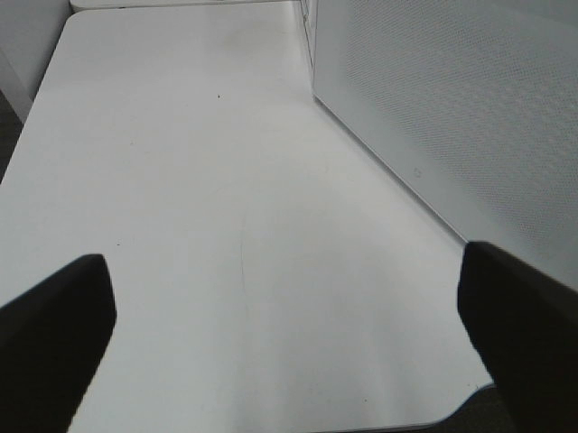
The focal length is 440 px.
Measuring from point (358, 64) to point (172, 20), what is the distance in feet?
1.185

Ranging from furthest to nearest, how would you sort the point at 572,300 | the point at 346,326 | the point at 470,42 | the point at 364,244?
1. the point at 364,244
2. the point at 346,326
3. the point at 470,42
4. the point at 572,300

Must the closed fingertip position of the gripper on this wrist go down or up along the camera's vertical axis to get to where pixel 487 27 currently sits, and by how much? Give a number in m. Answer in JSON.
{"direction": "up", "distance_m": 0.143}

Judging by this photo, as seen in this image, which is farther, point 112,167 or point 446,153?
point 112,167

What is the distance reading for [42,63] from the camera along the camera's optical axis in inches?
24.72

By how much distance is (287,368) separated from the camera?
0.347 metres

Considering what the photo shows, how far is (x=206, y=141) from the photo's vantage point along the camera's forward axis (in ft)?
1.668

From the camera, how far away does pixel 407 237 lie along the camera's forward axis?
16.57 inches

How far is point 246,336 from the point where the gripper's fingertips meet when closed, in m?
0.259

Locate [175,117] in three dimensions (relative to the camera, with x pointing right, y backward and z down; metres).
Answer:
(-0.133, -0.534, -0.095)

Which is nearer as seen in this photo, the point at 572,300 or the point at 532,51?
the point at 572,300

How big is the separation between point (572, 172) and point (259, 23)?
499 mm

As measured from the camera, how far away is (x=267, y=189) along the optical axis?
46.1cm

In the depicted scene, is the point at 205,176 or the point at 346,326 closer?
the point at 346,326

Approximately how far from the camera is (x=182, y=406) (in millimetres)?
332

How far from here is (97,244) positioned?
1.389 feet

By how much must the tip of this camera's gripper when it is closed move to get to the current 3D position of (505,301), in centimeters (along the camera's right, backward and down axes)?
(4.9, 2.0, -0.8)

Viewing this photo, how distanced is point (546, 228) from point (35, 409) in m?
0.329

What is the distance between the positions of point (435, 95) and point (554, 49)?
105 millimetres

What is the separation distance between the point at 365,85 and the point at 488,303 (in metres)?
0.359

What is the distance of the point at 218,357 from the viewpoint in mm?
353

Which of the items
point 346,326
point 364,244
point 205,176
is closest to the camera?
point 346,326

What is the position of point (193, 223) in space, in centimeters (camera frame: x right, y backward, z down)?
(-9.2, -43.6, 2.6)

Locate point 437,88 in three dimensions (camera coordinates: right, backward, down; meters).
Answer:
(0.120, -0.357, -0.086)

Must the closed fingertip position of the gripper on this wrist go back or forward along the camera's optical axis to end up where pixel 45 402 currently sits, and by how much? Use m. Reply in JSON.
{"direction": "back", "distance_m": 0.030}

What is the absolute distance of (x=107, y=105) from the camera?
0.550m

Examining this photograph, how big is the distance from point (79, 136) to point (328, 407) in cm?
39.8
